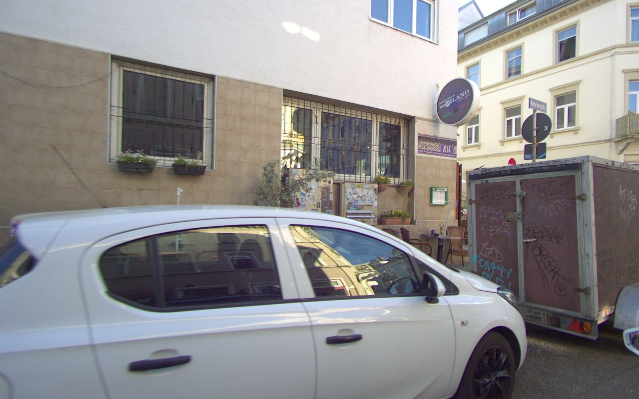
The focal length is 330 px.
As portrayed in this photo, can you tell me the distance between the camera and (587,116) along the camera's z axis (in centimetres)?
1732

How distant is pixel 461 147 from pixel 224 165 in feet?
72.5

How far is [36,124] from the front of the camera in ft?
13.7

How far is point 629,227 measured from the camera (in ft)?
12.7

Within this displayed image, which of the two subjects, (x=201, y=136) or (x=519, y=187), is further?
(x=201, y=136)

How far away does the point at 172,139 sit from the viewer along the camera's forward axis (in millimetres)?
11104

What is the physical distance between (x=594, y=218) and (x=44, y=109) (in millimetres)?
6594

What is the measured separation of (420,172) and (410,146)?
643mm

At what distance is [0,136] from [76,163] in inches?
31.5

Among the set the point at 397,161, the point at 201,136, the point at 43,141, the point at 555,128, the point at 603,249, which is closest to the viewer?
the point at 603,249

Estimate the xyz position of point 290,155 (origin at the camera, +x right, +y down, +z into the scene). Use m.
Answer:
(-1.30, -1.81, 13.31)

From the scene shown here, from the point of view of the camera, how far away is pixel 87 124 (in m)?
4.46

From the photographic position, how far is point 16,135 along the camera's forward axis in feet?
13.5

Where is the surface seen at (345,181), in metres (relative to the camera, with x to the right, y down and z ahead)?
(0.48, -0.39, 6.58)

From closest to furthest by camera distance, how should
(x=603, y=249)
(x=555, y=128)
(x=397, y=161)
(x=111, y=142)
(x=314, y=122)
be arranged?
1. (x=603, y=249)
2. (x=111, y=142)
3. (x=314, y=122)
4. (x=397, y=161)
5. (x=555, y=128)

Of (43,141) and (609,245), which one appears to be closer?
(609,245)

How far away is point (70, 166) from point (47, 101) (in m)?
0.83

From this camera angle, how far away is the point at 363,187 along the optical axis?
6.78 meters

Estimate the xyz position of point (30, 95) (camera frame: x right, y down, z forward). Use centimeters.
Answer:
(-371, -130, 416)

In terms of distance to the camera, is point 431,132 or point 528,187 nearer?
point 528,187

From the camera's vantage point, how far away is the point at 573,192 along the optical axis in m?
3.31

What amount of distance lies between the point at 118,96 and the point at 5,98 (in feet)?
3.99

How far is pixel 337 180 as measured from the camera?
6733 mm
